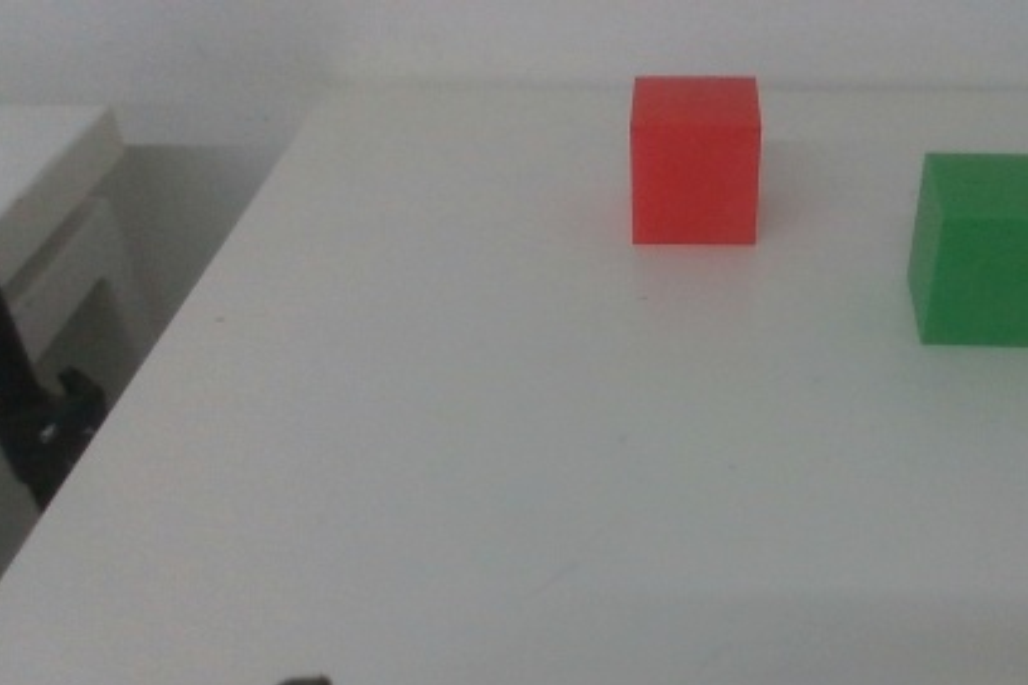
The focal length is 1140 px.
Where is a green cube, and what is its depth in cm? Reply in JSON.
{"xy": [1006, 217], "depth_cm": 37.4}
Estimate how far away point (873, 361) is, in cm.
40.1
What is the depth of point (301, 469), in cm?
35.7
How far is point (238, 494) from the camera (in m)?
0.35
